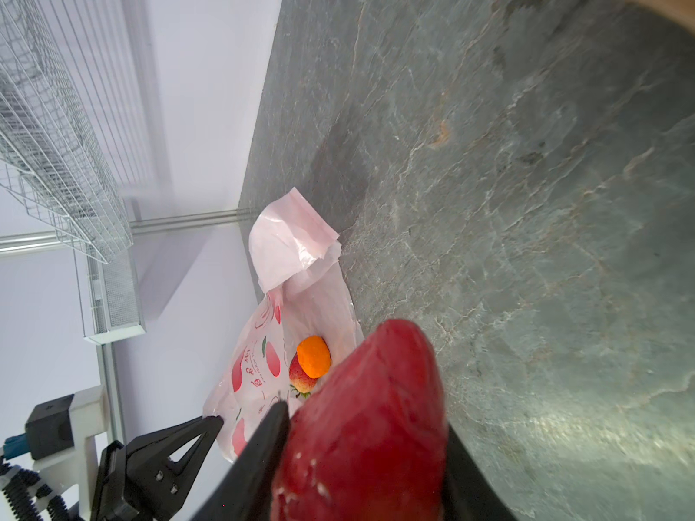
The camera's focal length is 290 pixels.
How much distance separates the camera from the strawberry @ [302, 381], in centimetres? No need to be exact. 47 centimetres.
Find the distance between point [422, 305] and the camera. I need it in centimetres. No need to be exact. 26 centimetres.
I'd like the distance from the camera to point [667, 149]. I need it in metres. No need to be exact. 0.11 metres.
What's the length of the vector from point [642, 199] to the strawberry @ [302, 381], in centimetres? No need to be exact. 44 centimetres.
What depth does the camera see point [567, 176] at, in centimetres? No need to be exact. 15 centimetres.
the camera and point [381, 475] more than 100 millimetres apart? No.
